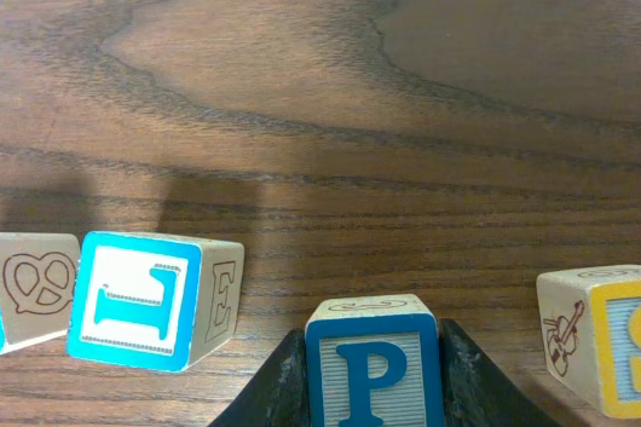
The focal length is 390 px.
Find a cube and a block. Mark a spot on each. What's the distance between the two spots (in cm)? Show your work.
Cube: pixel (370, 333), depth ~ 8.4 cm
Block: pixel (636, 330), depth ~ 8.7 cm
Offset in the image plane ~ 5.9 cm
Depth offset = 8.7 - 8.4 = 0.3 cm
Straight-line distance = sqrt(offset in the image plane**2 + depth offset**2) = sqrt(5.9**2 + 0.3**2) = 5.9 cm
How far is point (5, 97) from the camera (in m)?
0.129
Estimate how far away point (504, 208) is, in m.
0.120
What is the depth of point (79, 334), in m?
0.091
